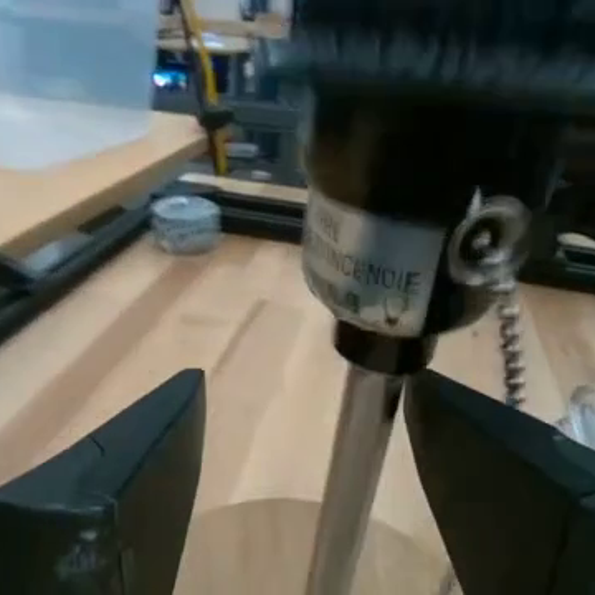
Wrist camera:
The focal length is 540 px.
lateral/vertical alignment correction for the black socket at pixel (453, 215)
Right by 19 millimetres and up by 40 millimetres.
